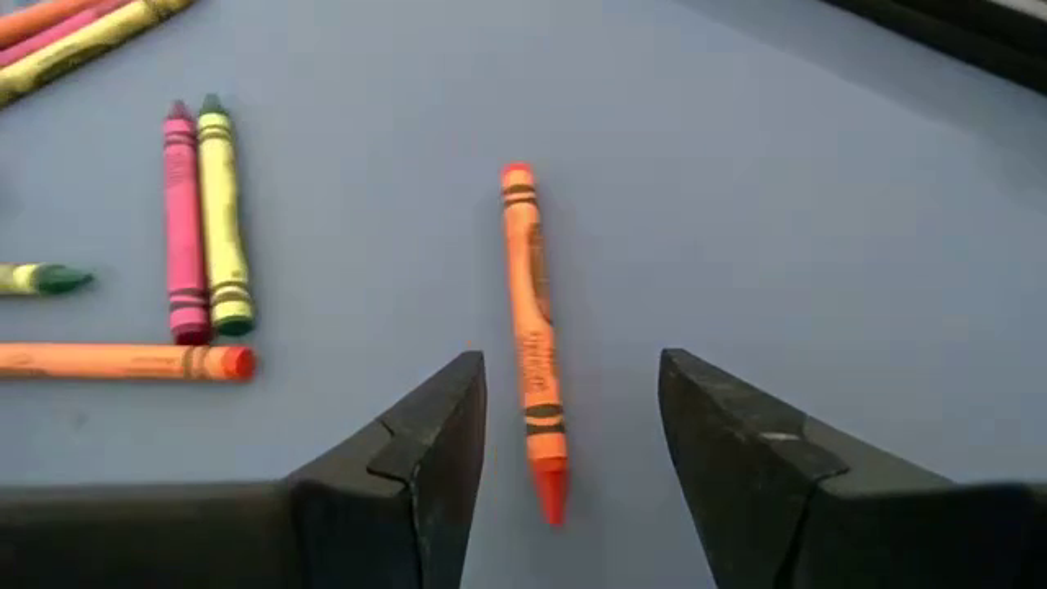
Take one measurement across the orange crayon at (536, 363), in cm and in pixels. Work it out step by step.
Real span ≈ 9.1 cm
Opposite edges: (514, 164), (555, 524)
Apparent span = √((555 - 514)² + (524 - 164)²) = 362 px
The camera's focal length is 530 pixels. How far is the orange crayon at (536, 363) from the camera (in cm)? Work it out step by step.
Depth = focal length · real span / apparent span = 530 · 9.1 / 362 = 13.3 cm
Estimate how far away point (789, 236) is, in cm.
13.6
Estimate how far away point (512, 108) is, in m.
0.166
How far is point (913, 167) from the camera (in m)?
0.142
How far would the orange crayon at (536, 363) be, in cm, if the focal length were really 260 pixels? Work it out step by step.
Depth = focal length · real span / apparent span = 260 · 9.1 / 362 = 6.5 cm
